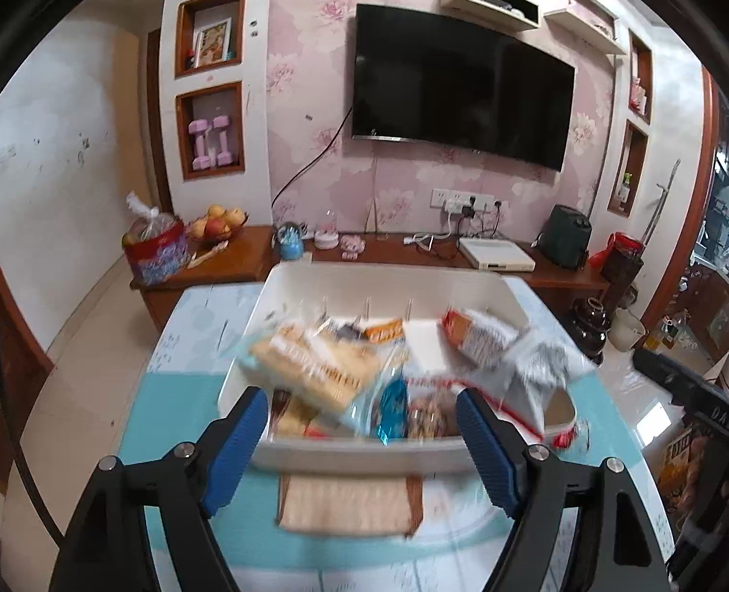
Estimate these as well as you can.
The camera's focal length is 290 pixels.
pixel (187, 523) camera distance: 41 mm
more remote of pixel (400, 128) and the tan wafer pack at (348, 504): pixel (400, 128)
